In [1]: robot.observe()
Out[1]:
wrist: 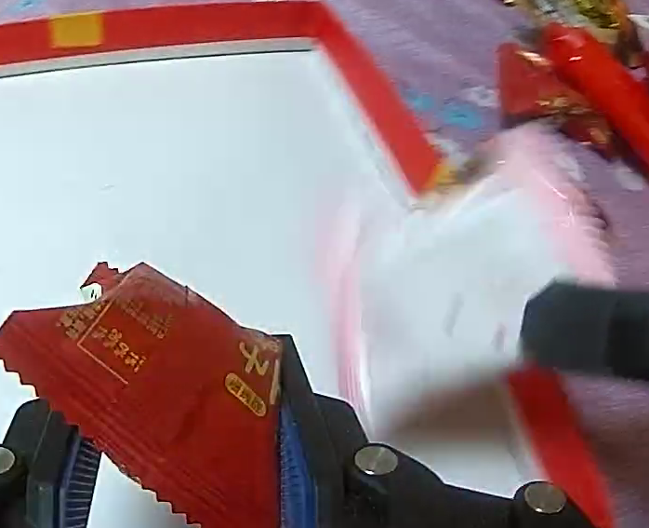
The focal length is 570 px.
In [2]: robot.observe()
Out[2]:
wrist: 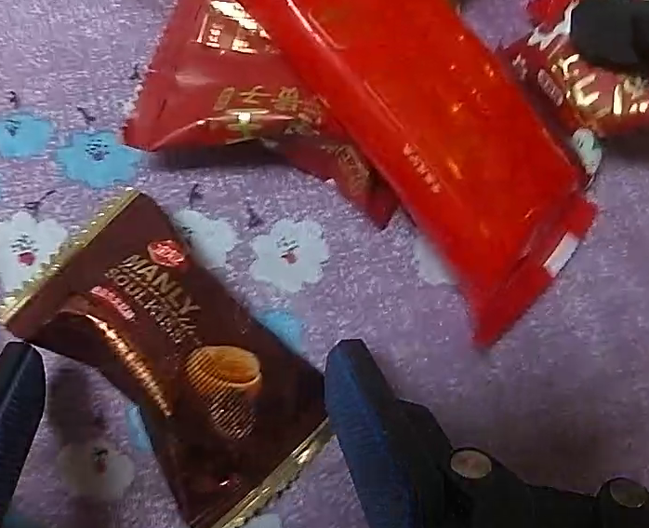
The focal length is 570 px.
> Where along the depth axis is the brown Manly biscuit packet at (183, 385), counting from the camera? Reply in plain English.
I'd estimate 4.3 inches.
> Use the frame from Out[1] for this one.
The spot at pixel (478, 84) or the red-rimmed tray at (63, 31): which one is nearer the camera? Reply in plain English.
The red-rimmed tray at (63, 31) is closer.
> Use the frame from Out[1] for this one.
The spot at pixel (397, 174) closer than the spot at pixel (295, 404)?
no
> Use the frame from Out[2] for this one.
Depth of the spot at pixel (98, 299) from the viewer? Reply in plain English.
4.5 inches, roughly.
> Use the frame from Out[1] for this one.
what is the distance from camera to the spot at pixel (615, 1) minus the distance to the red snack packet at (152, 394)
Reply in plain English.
About 8.9 inches.
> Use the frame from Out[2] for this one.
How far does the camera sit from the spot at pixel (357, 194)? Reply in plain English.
Estimated at 5.7 inches.
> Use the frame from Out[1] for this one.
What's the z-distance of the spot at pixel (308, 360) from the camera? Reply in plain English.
It's about 6.9 inches away.
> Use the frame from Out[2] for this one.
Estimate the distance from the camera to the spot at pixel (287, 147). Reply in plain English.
Around 5.7 inches.
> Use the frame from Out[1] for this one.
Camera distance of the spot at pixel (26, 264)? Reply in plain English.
Somewhere near 6.9 inches.
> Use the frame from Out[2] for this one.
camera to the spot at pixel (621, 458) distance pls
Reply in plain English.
Estimated at 5.1 inches.
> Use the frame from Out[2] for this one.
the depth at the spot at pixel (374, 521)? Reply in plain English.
The camera is 3.5 inches from the spot at pixel (374, 521).
